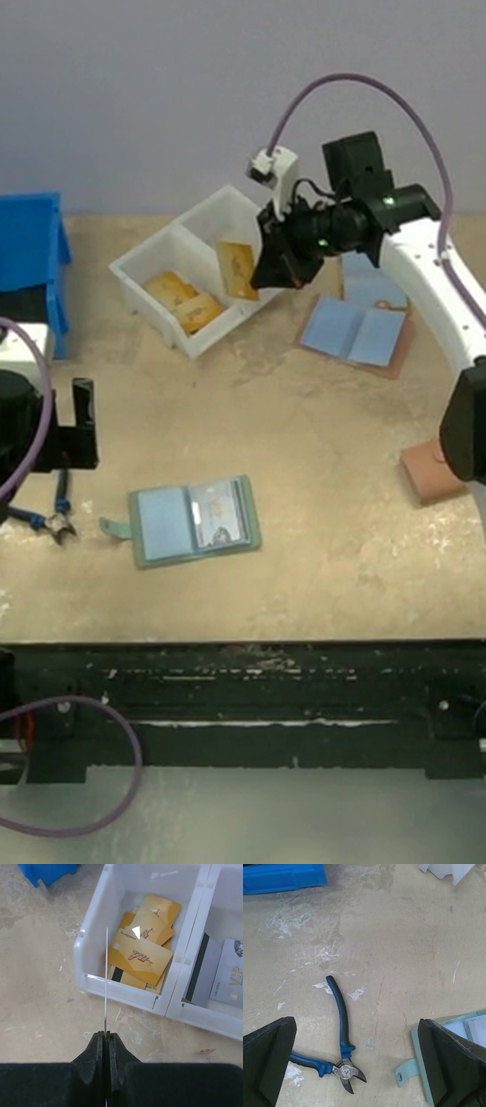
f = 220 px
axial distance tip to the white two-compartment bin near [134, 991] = 10.8 cm
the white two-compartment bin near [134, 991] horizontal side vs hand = right
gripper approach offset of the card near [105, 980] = 11.8 cm
